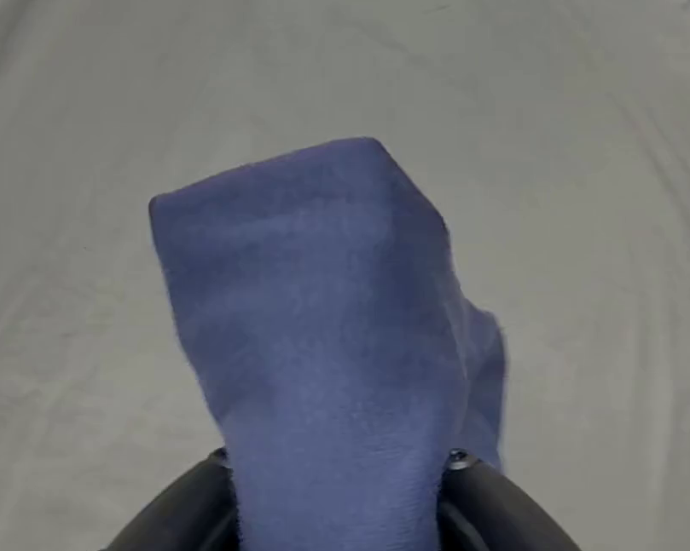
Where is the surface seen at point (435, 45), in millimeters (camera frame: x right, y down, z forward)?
(73, -183, 355)

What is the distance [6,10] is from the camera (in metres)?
0.22

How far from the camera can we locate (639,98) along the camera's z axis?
1.558ft

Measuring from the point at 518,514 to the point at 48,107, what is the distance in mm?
280

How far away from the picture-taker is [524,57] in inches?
15.72

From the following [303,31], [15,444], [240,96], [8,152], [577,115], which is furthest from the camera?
[577,115]

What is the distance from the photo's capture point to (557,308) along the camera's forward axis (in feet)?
1.08

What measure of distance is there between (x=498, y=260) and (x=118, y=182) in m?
0.24

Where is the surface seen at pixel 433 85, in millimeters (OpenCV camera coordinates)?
(67, -141, 340)

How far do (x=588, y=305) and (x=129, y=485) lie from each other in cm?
32.6

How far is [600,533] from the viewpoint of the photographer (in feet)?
0.97

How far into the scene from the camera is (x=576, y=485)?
29.7cm

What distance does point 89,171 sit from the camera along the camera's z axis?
9.03 inches

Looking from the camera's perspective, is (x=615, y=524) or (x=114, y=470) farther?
(x=615, y=524)

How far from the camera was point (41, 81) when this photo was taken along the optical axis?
8.96 inches

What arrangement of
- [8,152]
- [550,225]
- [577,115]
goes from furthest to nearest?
[577,115] → [550,225] → [8,152]

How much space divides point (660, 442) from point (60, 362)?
431 mm

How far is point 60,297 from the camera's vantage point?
207 millimetres

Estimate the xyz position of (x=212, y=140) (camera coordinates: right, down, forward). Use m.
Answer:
(-0.075, -0.076, 0.261)

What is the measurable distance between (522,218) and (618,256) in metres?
0.11

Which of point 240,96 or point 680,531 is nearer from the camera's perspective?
point 240,96

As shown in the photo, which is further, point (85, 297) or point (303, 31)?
point (303, 31)

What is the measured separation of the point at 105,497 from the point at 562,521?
0.913ft
